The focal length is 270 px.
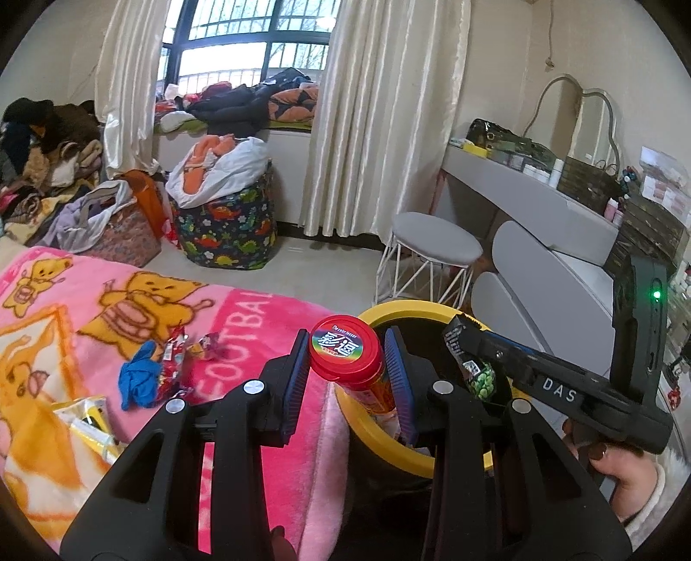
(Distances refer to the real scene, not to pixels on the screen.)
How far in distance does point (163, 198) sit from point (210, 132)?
532 mm

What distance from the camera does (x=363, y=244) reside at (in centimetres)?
158.5

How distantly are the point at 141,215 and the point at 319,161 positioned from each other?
39.04 inches

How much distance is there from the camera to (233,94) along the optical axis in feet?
3.808

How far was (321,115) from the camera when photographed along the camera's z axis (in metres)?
1.059

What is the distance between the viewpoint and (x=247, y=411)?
67 millimetres

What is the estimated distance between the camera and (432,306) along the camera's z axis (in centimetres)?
39.8

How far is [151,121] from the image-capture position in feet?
3.465

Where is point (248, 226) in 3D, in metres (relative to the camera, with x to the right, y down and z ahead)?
(-0.427, -0.212, 1.102)

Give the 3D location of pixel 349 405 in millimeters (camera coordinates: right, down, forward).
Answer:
(4, 126, 235)

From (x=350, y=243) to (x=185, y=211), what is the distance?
94.8 cm

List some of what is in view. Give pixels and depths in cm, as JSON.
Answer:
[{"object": "pink cartoon blanket", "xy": [129, 302], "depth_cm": 28.4}, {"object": "blue scrap", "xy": [140, 380], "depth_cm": 20.1}, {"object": "grey vanity", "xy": [540, 207], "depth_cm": 55.5}, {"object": "grey stool", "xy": [436, 242], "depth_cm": 83.3}, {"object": "packet", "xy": [480, 376], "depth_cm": 16.1}, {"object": "dinosaur-print bag", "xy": [228, 233], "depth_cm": 107.6}]

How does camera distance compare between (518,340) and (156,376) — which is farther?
(518,340)

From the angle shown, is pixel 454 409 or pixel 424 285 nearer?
pixel 454 409

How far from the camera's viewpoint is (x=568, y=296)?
445mm

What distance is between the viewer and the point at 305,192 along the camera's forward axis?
1.296m

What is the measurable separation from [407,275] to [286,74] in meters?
1.411

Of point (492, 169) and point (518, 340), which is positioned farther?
point (492, 169)
